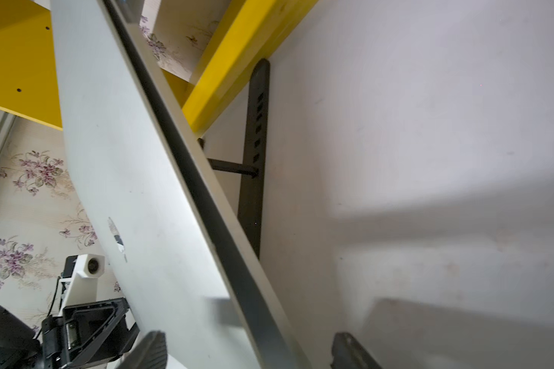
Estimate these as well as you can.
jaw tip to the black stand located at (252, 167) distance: 13.6 cm.
